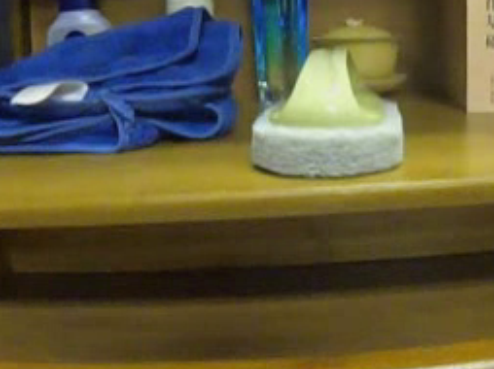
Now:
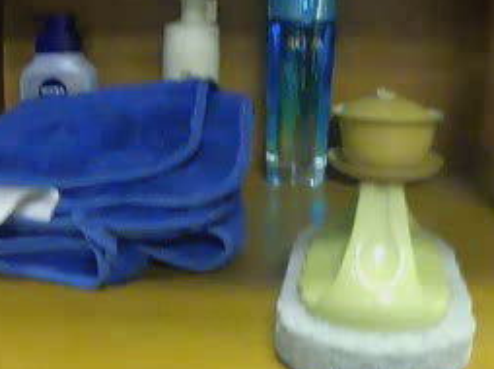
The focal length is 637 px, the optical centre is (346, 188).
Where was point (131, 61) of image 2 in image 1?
[138, 11]
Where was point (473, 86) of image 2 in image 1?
[432, 18]
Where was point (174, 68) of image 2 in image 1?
[174, 9]
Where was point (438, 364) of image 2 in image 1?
[373, 151]
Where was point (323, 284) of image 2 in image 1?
[284, 108]
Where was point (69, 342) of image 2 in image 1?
[96, 175]
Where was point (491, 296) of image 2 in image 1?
[431, 141]
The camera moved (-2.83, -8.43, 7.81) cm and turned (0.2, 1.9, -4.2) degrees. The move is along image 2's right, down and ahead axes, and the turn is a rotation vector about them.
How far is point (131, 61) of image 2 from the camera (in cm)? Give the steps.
In image 1: (138, 11)
Lens distortion: too large to triangulate
Depth by eye ≈ 47.5 cm
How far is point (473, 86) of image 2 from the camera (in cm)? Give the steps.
In image 1: (432, 18)
Lens distortion: too large to triangulate
Depth by eye ≈ 51.8 cm
